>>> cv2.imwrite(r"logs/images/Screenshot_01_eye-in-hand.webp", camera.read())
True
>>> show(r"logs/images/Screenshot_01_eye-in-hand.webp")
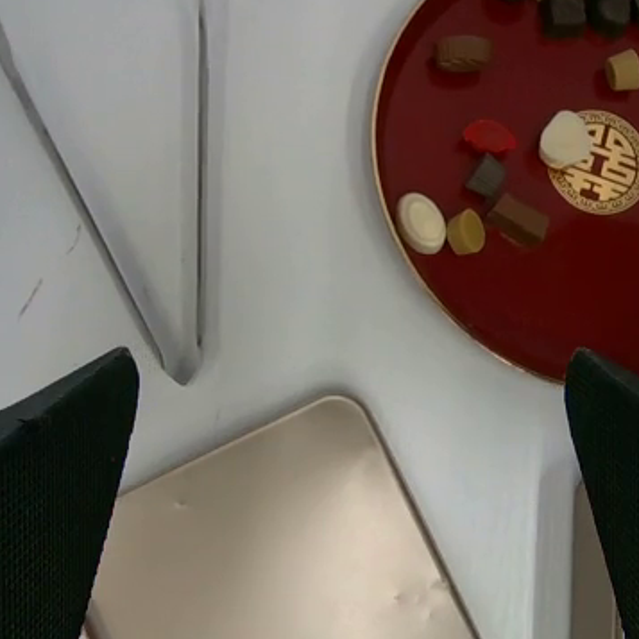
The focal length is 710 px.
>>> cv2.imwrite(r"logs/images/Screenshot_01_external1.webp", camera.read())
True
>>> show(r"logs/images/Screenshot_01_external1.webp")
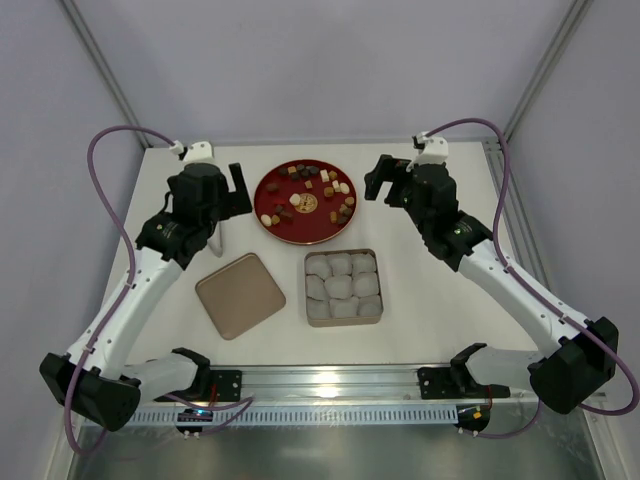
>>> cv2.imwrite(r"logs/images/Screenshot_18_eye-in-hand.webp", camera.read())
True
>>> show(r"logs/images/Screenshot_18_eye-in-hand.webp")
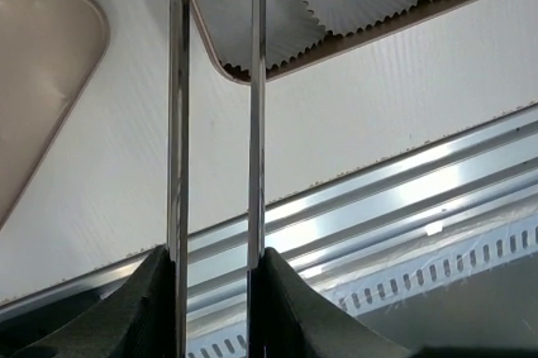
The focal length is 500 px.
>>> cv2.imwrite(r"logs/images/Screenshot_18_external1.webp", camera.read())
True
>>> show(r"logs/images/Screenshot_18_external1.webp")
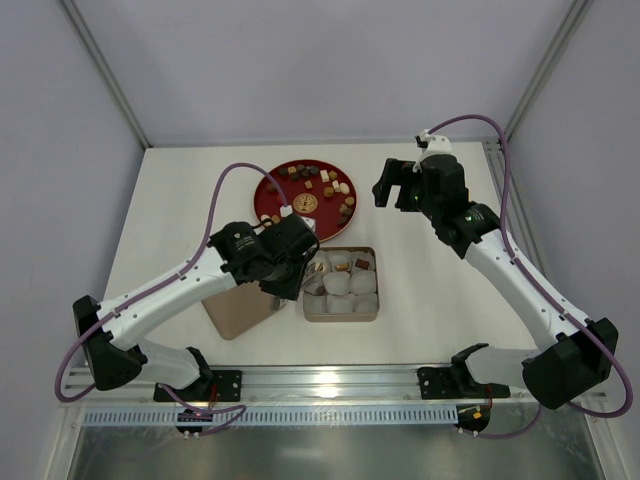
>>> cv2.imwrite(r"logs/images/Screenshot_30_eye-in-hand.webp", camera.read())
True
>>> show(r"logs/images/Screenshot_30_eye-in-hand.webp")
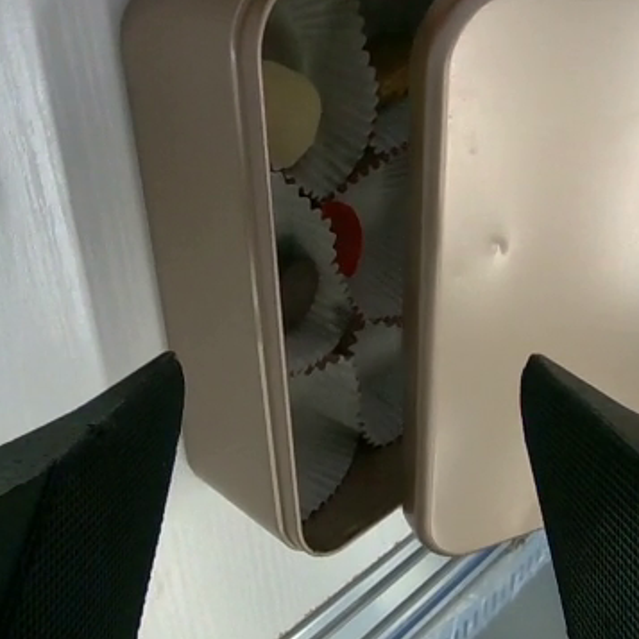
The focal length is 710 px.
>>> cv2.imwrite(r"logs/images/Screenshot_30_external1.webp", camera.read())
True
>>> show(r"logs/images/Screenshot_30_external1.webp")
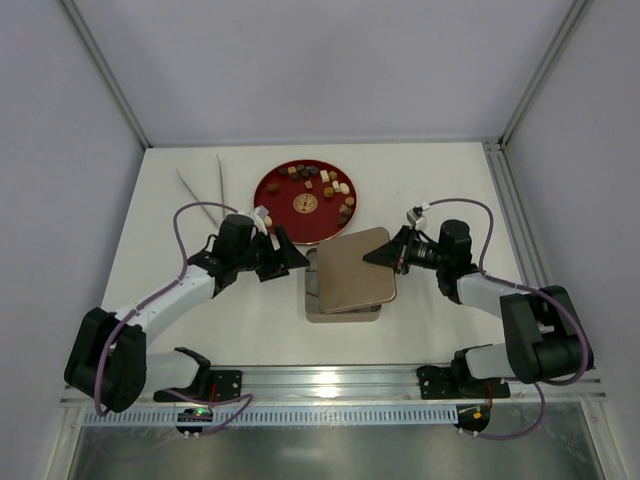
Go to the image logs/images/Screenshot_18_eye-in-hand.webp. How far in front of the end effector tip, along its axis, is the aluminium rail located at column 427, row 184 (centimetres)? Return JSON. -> {"value_cm": 15.7}
